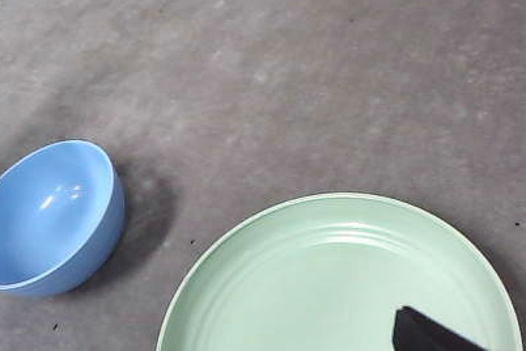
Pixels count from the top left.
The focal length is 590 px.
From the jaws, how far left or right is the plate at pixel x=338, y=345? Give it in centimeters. 8.4 centimeters right to line up with the plate at pixel x=338, y=345.
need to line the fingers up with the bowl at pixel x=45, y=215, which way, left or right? The answer is left.
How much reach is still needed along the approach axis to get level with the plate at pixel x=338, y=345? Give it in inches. Around 7.1 inches forward.
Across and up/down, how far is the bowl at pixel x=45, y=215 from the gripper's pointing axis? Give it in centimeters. Aligning the claw with the bowl at pixel x=45, y=215 in the gripper's own frame takes 12.5 centimeters left and 13.5 centimeters down.
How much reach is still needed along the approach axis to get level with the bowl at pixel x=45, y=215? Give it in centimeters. Roughly 35.8 centimeters.
